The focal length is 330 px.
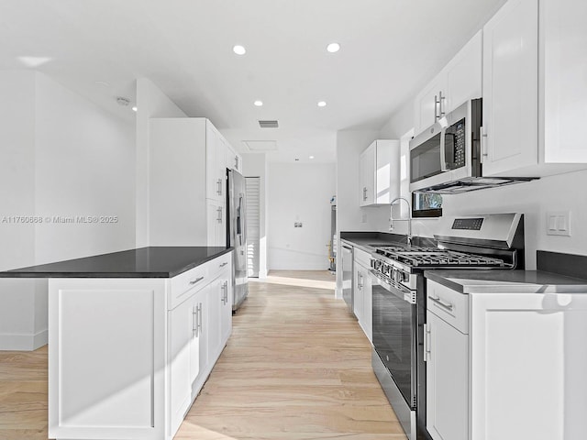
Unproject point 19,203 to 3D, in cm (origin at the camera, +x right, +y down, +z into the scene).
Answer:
(-257, -16, 307)

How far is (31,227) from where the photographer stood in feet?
10.1

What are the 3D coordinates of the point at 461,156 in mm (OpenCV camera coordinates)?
(912, -345, 1777)

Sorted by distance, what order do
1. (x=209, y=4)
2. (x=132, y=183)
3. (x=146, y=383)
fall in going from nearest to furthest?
1. (x=146, y=383)
2. (x=209, y=4)
3. (x=132, y=183)

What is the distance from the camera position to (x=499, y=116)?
154 centimetres

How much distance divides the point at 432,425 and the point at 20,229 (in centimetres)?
366

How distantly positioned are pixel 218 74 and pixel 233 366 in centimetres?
264

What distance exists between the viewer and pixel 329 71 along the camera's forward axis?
10.1 ft

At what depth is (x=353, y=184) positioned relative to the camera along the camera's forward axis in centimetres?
501

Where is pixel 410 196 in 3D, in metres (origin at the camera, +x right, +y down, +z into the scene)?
(1.38, -0.28, 3.87)

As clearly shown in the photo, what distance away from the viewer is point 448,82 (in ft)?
6.68

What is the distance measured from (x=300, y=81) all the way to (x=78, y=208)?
280 centimetres

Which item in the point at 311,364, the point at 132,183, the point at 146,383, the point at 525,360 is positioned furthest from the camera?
the point at 132,183

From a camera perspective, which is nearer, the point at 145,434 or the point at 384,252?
the point at 145,434

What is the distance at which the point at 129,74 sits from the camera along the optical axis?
10.3 feet

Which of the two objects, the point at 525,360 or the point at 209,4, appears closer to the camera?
the point at 525,360

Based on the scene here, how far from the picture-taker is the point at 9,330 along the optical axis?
3.05 m

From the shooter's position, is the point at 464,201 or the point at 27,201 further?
the point at 27,201

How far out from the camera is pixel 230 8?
2.16 meters

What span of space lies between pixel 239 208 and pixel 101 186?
1.71m

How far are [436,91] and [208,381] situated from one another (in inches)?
103

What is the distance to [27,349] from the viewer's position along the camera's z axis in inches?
119

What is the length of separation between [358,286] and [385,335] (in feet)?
4.66
